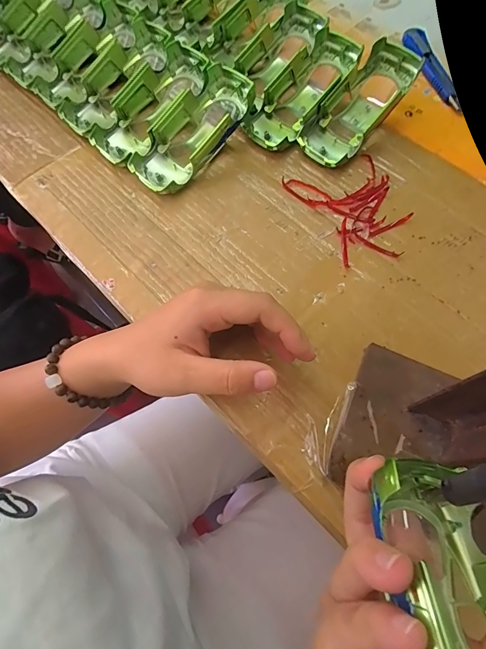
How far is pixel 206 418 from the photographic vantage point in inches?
17.52

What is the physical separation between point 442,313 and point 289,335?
0.148 m

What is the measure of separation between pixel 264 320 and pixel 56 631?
18.7 cm

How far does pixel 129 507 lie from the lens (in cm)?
37.8

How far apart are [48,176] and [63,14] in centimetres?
21.6

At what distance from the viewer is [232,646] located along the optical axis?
0.340 meters

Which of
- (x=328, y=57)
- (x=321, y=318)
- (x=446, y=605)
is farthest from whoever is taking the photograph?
(x=328, y=57)

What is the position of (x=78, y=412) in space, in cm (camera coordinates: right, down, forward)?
(-14.1, 7.5, 30.3)

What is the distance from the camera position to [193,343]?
0.683ft

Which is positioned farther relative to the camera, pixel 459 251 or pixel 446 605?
pixel 459 251

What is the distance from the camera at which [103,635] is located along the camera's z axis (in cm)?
19.4

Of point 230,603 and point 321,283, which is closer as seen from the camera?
point 321,283

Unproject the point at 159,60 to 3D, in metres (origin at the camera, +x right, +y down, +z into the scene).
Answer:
(-0.087, -0.274, 0.368)

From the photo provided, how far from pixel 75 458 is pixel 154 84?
42.2cm

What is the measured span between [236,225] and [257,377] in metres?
0.165

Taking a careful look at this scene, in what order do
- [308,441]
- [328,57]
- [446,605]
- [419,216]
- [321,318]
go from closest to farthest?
1. [446,605]
2. [308,441]
3. [321,318]
4. [419,216]
5. [328,57]

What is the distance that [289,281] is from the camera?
11.50 inches

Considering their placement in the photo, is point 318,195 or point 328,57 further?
point 328,57

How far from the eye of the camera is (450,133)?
355 mm

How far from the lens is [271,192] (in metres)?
0.326

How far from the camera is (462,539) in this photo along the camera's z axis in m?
0.161

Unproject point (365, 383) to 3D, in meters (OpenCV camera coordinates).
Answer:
(0.085, 0.041, 0.246)

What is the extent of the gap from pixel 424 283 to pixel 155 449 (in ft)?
1.127
